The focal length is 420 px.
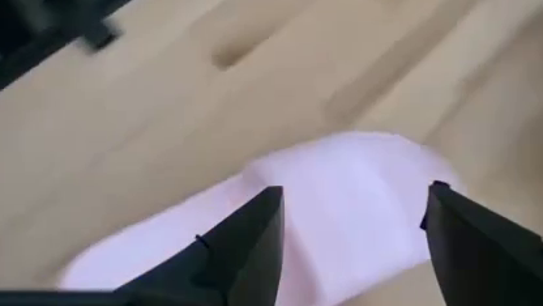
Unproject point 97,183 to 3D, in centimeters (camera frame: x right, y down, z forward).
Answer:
(-11.9, 2.1, 30.3)

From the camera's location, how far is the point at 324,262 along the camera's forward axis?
22.9 centimetres

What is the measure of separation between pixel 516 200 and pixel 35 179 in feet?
1.118

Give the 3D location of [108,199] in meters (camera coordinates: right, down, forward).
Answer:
(-0.109, 0.031, 0.299)

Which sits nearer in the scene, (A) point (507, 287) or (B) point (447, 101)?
(A) point (507, 287)

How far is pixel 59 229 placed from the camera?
0.296 meters

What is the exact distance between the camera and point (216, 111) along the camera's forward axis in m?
0.311

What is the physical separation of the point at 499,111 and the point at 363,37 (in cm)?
12.0

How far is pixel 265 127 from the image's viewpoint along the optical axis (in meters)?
0.306

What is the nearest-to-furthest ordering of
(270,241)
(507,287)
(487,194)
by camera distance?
(507,287), (270,241), (487,194)

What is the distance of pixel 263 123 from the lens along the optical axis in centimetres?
30.7

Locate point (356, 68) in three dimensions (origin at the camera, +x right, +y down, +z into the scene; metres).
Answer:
(0.066, -0.064, 0.316)

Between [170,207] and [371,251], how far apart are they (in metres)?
0.138

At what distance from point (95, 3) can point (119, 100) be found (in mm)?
83

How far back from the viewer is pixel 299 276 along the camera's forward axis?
23.4 cm

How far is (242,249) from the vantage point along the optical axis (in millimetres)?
72

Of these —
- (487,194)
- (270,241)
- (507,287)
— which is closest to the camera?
(507,287)

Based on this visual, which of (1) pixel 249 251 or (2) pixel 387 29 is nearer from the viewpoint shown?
(1) pixel 249 251

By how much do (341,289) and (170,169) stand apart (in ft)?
0.471

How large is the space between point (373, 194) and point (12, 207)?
241mm

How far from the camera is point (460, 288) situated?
83mm

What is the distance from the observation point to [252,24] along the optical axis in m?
0.325

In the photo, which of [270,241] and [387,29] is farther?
[387,29]
